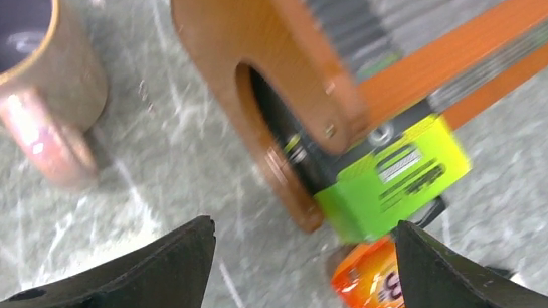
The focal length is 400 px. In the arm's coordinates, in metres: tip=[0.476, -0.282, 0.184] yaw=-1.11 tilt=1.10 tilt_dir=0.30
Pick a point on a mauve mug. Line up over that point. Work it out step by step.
Mauve mug: at (52, 77)
Going straight down, the gripper lands at: (247, 242)
Error right in the image ≈ -0.112 m
Error up in the image ≈ 0.074 m
Image right, in the arm's axes = (cos(yaw), sin(yaw)) = (cos(-1.11), sin(-1.11)) = (0.445, -0.896)
Image up, in the arm's axes = (-sin(yaw), cos(yaw)) = (0.896, 0.445)
Move = error right · image right + error up · image up = -0.112 · (0.445, -0.896) + 0.074 · (0.896, 0.445) = (0.016, 0.133) m
Goal = tip + move = (0.476, -0.282) + (0.016, 0.133) = (0.492, -0.149) m
Length of the move = √(0.016² + 0.133²) = 0.134 m
Lined up before the move (within 0.02 m)? 0.134 ≥ 0.02, so no
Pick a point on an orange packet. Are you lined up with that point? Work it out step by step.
Orange packet: at (365, 279)
Going straight down, the gripper lands at: (247, 242)
Error right in the image ≈ 0.092 m
Error up in the image ≈ -0.027 m
Image right, in the arm's axes = (cos(yaw), sin(yaw)) = (cos(-1.11), sin(-1.11)) = (0.445, -0.896)
Image up, in the arm's axes = (-sin(yaw), cos(yaw)) = (0.896, 0.445)
Move = error right · image right + error up · image up = 0.092 · (0.445, -0.896) + (-0.027) · (0.896, 0.445) = (0.017, -0.094) m
Goal = tip + move = (0.476, -0.282) + (0.017, -0.094) = (0.493, -0.376) m
Length of the move = √(0.017² + (-0.094)²) = 0.096 m
Lined up (within 0.02 m)? 0.096 ≥ 0.02, so no
